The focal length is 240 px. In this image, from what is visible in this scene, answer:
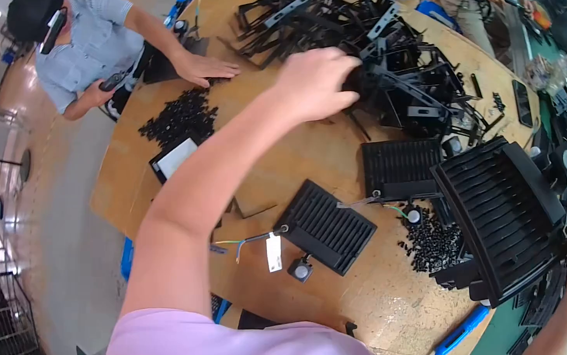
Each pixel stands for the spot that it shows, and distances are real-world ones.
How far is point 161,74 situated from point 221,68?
0.598 ft

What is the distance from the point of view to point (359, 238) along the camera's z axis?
465 mm

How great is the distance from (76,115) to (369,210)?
2.990ft

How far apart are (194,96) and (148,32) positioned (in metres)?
0.235

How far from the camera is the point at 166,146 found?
552 mm

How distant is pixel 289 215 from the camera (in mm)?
479

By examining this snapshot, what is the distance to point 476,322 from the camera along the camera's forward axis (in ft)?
1.259

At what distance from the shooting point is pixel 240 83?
543mm

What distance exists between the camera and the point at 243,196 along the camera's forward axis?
0.515 meters

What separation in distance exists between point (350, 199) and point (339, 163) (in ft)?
0.264

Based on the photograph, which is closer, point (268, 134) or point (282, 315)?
point (268, 134)

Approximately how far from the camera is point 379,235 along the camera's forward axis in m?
0.478

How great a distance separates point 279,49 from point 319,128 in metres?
0.218

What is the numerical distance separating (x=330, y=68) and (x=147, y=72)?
543mm

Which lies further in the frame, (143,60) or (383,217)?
(143,60)

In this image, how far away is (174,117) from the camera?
53.5 centimetres

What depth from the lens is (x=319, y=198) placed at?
1.575ft

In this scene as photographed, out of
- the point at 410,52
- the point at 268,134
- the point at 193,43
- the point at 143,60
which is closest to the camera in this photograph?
the point at 268,134

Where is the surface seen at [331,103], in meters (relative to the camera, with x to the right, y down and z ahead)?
(0.061, -0.094, 0.290)

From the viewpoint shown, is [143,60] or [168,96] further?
[143,60]

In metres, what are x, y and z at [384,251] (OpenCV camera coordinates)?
(0.222, 0.161, 0.473)

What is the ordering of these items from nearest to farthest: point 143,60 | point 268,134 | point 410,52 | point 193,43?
point 268,134, point 410,52, point 193,43, point 143,60

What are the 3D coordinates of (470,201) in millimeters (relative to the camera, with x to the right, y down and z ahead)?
(195, 24, 193)
